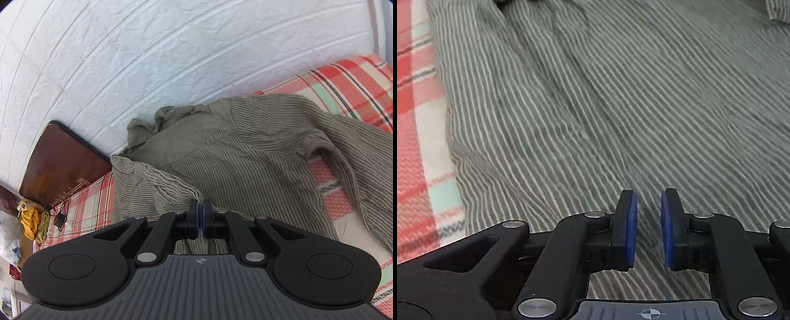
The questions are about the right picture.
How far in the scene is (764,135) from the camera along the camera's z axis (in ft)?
0.675

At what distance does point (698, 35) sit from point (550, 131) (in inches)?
5.21

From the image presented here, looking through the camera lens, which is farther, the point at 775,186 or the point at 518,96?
the point at 518,96

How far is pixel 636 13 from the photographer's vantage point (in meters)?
0.282

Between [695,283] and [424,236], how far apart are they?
159mm

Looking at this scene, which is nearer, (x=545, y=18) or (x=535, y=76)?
(x=535, y=76)

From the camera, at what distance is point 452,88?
253mm

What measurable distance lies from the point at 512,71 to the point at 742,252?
21.1 cm

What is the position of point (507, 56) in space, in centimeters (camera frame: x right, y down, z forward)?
(-6.4, -7.4, 26.2)

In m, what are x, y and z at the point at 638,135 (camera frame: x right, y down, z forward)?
(0.027, -0.014, 0.220)

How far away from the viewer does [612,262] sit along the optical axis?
9.7 centimetres

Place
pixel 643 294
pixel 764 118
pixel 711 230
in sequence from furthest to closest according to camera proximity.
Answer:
pixel 764 118
pixel 643 294
pixel 711 230

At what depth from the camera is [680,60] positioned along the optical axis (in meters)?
0.250

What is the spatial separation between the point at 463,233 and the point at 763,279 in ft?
0.592

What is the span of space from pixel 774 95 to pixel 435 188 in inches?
9.10

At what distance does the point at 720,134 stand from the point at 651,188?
55 mm

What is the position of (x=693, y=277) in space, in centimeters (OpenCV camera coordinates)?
(4.0, 5.1, 14.9)

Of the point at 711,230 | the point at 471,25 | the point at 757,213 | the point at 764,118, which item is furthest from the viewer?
the point at 471,25

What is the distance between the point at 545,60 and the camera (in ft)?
0.854

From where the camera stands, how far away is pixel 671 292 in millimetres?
148

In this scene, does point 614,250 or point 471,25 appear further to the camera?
point 471,25

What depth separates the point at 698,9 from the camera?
0.914 feet

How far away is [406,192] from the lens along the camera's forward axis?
0.763 feet
